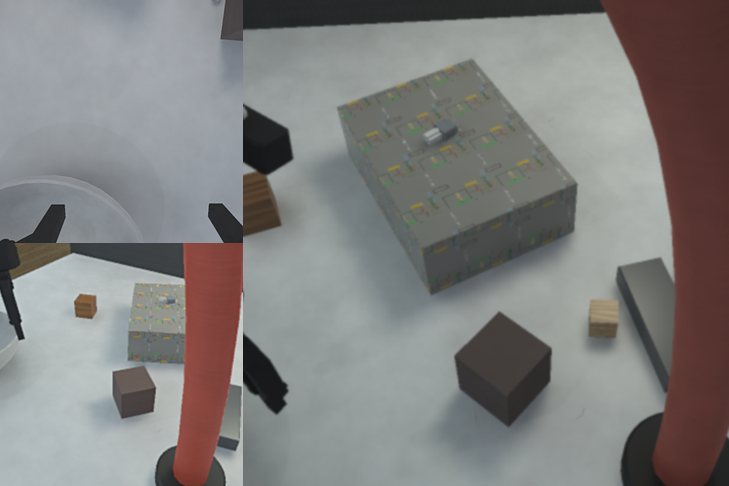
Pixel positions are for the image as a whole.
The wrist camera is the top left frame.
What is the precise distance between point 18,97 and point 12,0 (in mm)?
99

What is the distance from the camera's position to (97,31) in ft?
0.822

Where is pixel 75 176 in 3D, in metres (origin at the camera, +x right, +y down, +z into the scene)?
(-0.053, 0.063, 0.275)

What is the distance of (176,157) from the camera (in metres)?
0.272

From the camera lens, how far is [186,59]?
25.5cm

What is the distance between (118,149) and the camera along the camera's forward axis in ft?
0.886

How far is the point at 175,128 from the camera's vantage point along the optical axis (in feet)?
0.876

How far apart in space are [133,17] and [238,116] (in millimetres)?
156

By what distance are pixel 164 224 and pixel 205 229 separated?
0.165 ft

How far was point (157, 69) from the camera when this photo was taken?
25.7 cm

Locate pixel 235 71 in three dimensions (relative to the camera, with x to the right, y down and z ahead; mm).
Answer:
(123, -54, 258)

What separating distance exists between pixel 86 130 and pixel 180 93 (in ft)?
0.366

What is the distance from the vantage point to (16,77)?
0.845ft

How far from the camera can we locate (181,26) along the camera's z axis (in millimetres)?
250

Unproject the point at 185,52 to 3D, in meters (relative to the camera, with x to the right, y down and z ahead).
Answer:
(0.068, -0.074, 0.254)

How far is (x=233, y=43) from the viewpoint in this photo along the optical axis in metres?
0.253

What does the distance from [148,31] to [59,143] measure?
0.156m
